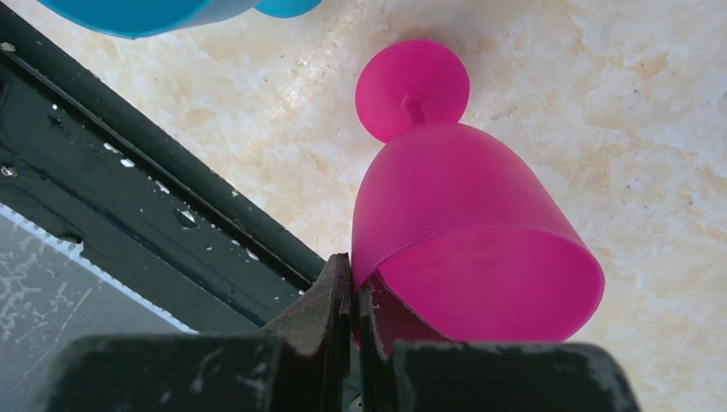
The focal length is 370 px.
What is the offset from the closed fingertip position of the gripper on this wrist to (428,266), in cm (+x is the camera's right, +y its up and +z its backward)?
(3.3, -0.6, -2.1)

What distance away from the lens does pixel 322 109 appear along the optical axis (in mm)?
273

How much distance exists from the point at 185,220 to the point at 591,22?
0.339 meters

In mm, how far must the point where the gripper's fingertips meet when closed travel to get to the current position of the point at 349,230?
169

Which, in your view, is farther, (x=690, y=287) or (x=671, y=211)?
(x=690, y=287)

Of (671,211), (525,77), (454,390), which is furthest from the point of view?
(671,211)

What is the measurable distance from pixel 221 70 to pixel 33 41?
142 millimetres

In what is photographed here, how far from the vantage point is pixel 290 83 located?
0.266m

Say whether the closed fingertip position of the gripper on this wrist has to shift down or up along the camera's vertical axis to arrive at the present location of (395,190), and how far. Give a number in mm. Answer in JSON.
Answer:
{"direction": "up", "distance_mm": 27}

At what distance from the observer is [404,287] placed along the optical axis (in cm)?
16.3

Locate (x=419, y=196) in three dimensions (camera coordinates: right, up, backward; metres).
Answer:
(0.018, 0.004, -0.118)

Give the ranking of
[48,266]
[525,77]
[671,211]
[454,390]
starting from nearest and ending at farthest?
[454,390] < [525,77] < [671,211] < [48,266]

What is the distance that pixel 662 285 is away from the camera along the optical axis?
0.322m

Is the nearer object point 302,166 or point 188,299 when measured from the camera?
point 302,166

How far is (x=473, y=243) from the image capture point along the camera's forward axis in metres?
0.170

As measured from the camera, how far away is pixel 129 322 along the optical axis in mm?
375

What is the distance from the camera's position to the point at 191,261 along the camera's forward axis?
0.338 metres

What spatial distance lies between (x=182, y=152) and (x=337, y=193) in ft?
0.430

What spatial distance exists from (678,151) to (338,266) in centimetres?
28.9

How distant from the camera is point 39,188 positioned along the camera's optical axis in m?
0.309

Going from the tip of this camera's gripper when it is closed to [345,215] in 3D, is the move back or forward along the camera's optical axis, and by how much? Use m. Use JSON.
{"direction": "forward", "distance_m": 0.162}

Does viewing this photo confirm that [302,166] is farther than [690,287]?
No

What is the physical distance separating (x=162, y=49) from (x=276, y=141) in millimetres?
100

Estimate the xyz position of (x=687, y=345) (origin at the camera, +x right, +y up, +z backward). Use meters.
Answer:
(0.310, -0.131, -0.350)

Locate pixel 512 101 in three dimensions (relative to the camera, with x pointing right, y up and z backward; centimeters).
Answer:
(10.5, 7.6, -26.2)

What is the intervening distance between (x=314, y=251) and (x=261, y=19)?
189mm

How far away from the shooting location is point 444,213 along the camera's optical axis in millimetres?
108
